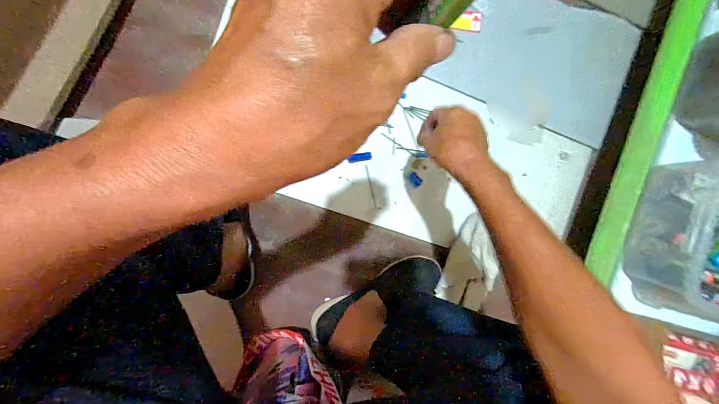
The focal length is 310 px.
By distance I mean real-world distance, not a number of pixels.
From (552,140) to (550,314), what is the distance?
0.52 metres

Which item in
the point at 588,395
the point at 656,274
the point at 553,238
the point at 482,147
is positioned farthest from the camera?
the point at 656,274

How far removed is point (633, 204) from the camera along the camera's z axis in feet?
1.86

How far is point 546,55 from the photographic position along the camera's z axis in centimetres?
62.4

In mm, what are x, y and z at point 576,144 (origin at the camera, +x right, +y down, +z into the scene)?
(460, -122, 662)

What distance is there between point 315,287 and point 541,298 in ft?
1.41

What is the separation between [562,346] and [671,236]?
45.2 centimetres

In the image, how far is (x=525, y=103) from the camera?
2.150ft

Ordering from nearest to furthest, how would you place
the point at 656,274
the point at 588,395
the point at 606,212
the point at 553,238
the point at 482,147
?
the point at 588,395 < the point at 553,238 < the point at 482,147 < the point at 656,274 < the point at 606,212

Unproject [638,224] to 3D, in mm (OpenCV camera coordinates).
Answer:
(500, 40, 559)

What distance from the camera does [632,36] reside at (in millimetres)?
646

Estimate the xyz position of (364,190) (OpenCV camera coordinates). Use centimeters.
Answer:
(1.0, -2.3, 62.0)

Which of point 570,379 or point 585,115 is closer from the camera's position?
point 570,379

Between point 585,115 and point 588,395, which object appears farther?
point 585,115

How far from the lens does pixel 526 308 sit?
0.28 metres

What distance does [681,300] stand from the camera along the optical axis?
1.672 feet

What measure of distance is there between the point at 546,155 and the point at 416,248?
13.52 inches

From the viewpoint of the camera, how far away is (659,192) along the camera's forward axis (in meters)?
0.55

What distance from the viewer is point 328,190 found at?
0.61m

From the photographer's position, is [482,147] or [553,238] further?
[482,147]

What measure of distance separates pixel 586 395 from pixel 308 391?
33.4 centimetres

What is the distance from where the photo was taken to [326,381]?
45.1 cm
